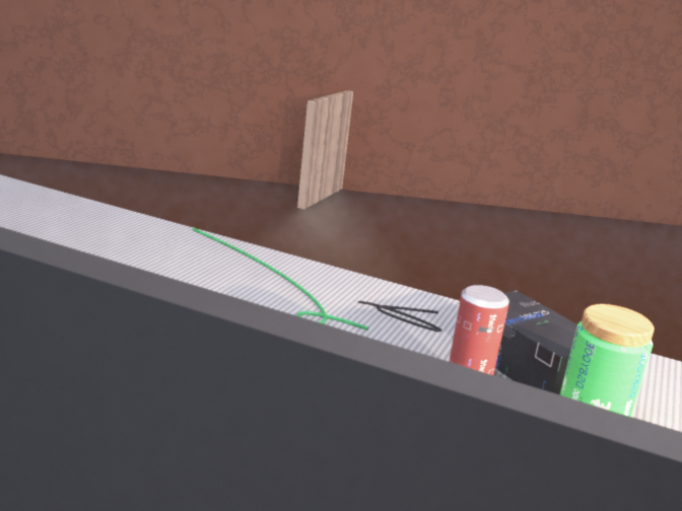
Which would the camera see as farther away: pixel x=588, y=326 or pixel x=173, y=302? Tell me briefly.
Pixel x=588, y=326, I'd say.

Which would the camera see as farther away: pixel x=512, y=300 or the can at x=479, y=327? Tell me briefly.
Pixel x=512, y=300, I'd say.

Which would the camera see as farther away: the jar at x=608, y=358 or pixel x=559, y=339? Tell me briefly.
Pixel x=559, y=339, I'd say.

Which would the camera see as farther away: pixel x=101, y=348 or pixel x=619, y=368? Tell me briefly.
Pixel x=619, y=368, I'd say.

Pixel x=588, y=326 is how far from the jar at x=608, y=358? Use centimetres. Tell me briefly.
Around 3.8 cm, point to point.

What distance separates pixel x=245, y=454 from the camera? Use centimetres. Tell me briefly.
It's about 32.5 cm away.

